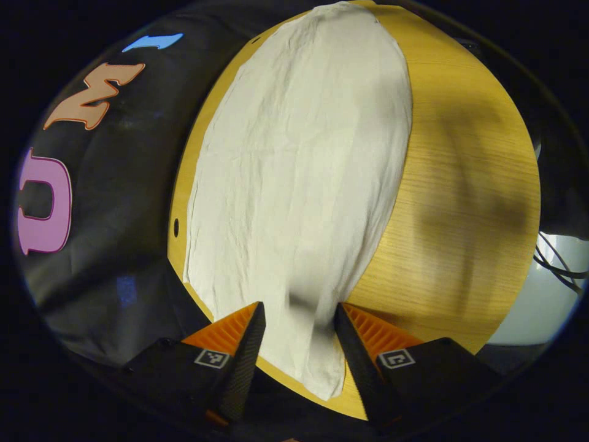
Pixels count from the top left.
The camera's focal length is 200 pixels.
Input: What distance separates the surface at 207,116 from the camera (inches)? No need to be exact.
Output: 17
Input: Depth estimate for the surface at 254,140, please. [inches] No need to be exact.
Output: 9
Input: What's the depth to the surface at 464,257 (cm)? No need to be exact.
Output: 9
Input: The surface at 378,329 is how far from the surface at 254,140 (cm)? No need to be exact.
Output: 25
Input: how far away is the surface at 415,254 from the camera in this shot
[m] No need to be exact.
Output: 0.11
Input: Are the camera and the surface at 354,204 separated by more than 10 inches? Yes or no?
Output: No.
